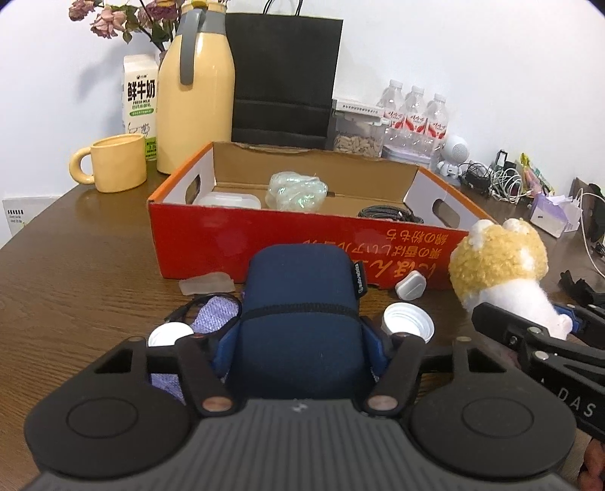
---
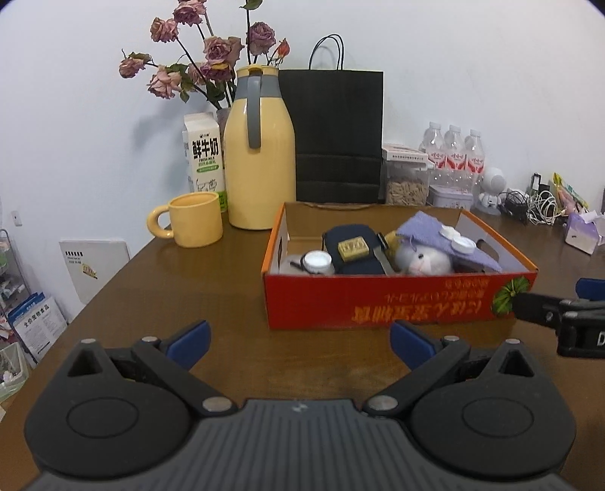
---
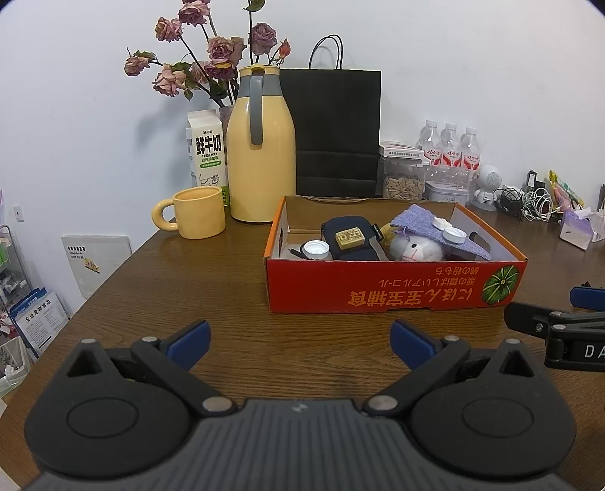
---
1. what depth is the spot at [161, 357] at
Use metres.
0.08
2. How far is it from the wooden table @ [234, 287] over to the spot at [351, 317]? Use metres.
0.15
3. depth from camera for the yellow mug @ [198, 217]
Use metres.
0.47
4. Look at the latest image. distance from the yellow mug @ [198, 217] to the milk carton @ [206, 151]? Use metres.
0.19
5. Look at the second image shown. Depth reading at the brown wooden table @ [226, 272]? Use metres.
0.40
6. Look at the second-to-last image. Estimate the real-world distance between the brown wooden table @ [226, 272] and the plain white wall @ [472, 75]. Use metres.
0.79
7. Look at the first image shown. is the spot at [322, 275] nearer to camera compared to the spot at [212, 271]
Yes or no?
Yes.
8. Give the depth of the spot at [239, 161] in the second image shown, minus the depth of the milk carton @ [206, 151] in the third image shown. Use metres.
-0.10
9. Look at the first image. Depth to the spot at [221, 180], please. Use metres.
0.40
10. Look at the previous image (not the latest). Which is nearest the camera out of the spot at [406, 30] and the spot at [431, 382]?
spot at [431, 382]
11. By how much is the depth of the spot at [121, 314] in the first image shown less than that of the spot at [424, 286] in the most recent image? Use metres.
0.10
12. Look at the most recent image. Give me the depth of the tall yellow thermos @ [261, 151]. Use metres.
0.49
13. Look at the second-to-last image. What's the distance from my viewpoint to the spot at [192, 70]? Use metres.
0.52
